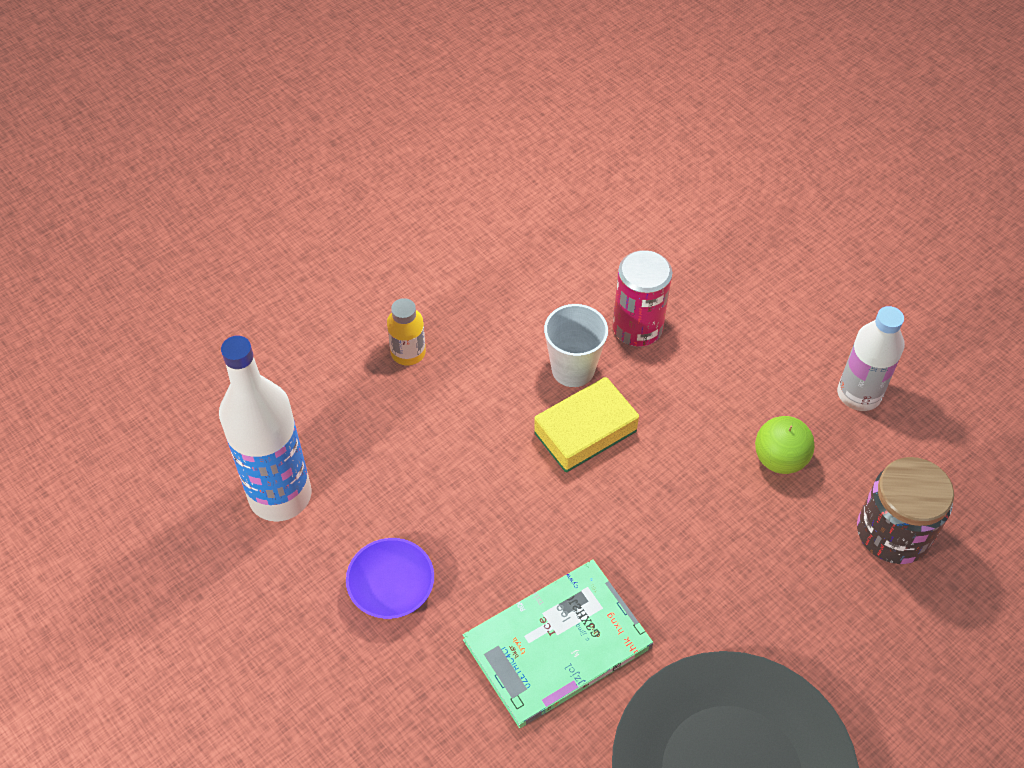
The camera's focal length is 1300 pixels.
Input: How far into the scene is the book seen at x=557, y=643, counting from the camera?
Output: It's roughly 1.43 m from the lens.
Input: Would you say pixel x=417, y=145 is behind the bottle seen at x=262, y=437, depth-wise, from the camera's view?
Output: Yes.
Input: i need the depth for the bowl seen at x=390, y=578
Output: Looks like 1.49 m.
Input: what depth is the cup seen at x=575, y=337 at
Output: It's about 1.64 m away.
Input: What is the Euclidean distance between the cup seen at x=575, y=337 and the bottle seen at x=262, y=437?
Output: 0.45 m
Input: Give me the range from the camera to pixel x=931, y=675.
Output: Depth: 1.43 m.
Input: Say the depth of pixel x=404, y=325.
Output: Somewhere near 1.60 m.
